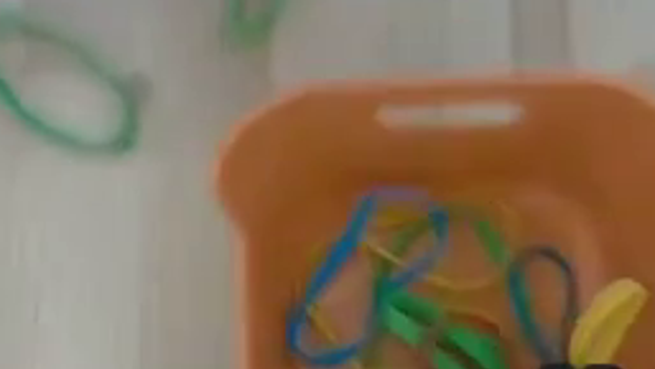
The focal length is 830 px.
Depth-wise, the point at x=42, y=243 exceeds the point at x=253, y=222 by 0.055 m.
Measured from the camera, the bin @ x=266, y=179 is 0.267 m away.
The vector from the bin @ x=266, y=179 to the point at x=597, y=82 has a length of 0.106 m.
Between the point at x=258, y=141 and the point at x=355, y=260, the more distant from the lens is the point at x=355, y=260.
The point at x=253, y=222 and the point at x=192, y=197 sit about 0.062 m from each other.
Between the point at x=401, y=159 and the point at x=597, y=82, the one that comes first in depth is the point at x=597, y=82.
The point at x=42, y=243 and the point at x=401, y=159 are 0.136 m apart.
